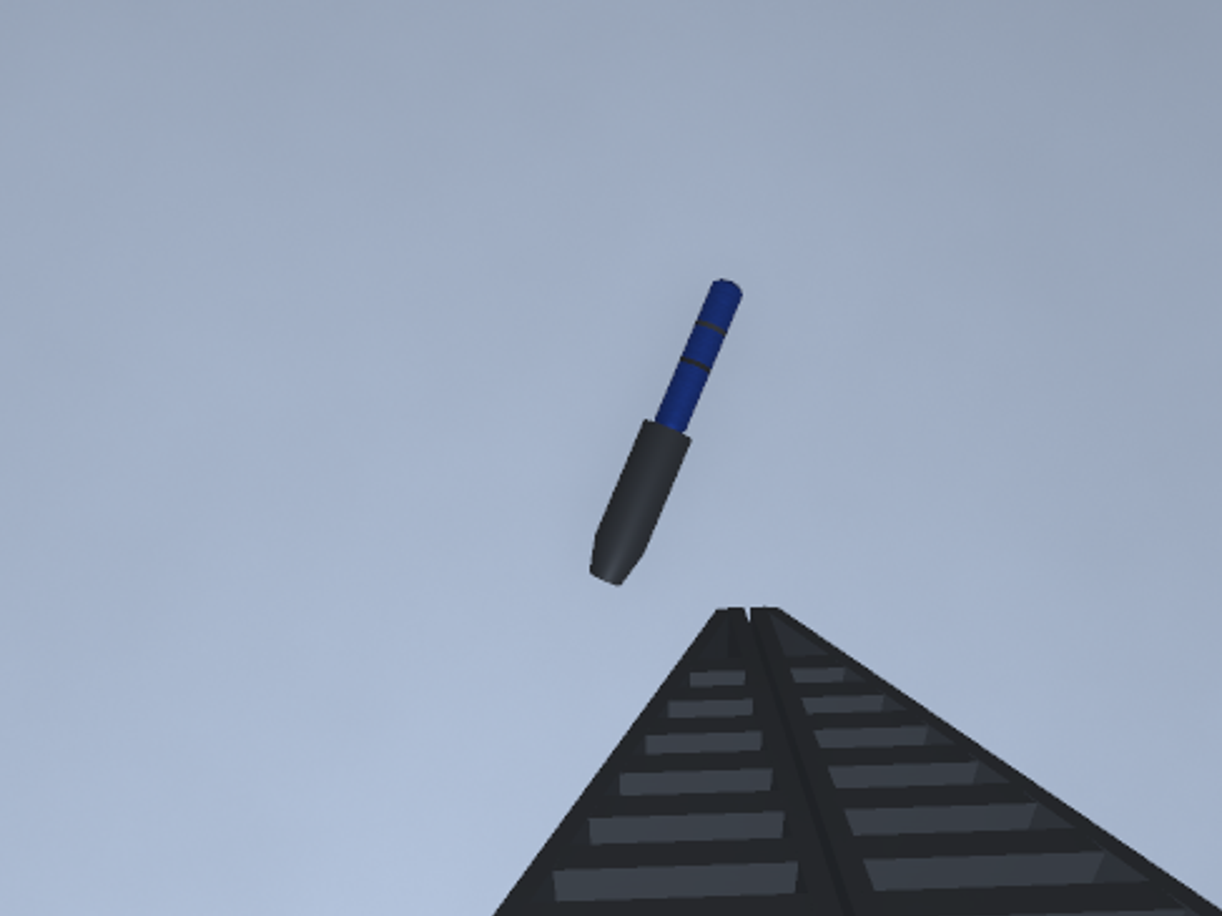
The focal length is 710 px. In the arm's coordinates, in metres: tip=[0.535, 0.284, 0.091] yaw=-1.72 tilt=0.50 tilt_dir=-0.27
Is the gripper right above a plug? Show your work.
Plug: at (661, 445)
Spot straight below the gripper: (692, 592)
Error right in the picture ~ -0.006 m
Error up in the picture ~ 0.028 m
Picture right, in the arm's axes = (cos(yaw), sin(yaw)) = (cos(-1.72), sin(-1.72)) = (-0.149, -0.989)
Picture up, in the arm's axes = (-sin(yaw), cos(yaw)) = (0.989, -0.149)
Move = error right * picture right + error up * picture up = -0.006 * (-0.149, -0.989) + 0.028 * (0.989, -0.149) = (0.029, 0.002) m
New position = tip + move = (0.535, 0.284) + (0.029, 0.002) = (0.564, 0.286) m
Length of the move = sqrt(0.029**2 + 0.002**2) = 0.029 m
Lined up (within 0.02 m)? 0.029 >= 0.02, so no
